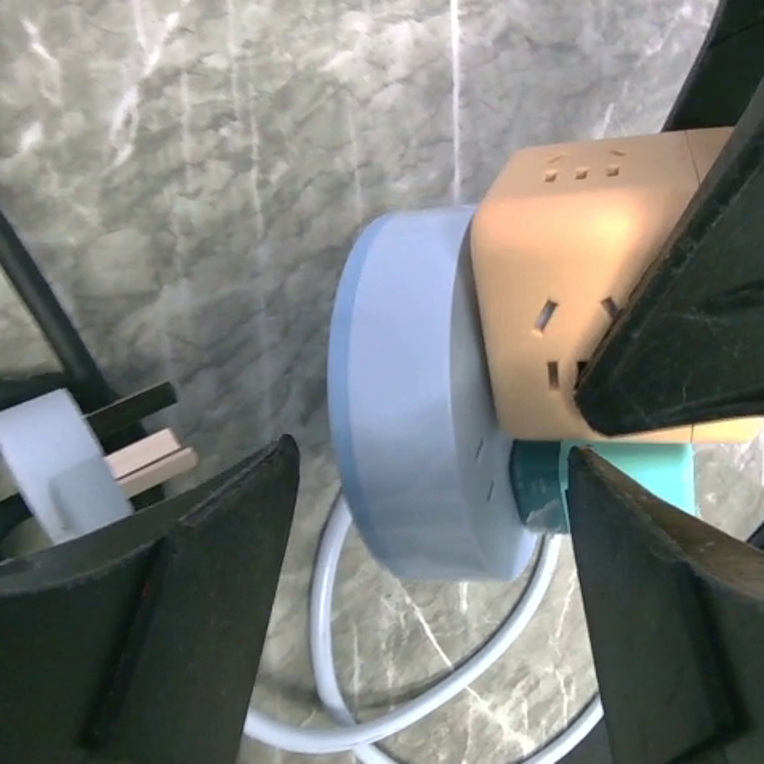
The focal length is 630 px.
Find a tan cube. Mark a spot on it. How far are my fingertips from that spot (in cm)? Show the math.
Where the fingertips would meet: at (430, 458), depth ≈ 14.9 cm
Tan cube: at (577, 218), depth ≈ 11.4 cm
Ahead = object depth - fingertip depth = 11.4 - 14.9 = -3.5 cm
Right of the fingertips ≈ 2.8 cm
Down from the fingertips ≈ -4.8 cm
Total distance = √(ahead² + right² + down²) = √((-3.5)² + 2.8² + (-4.8)²) = 6.6 cm
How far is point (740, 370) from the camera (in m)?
0.112
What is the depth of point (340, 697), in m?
0.224
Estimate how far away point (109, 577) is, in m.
0.071
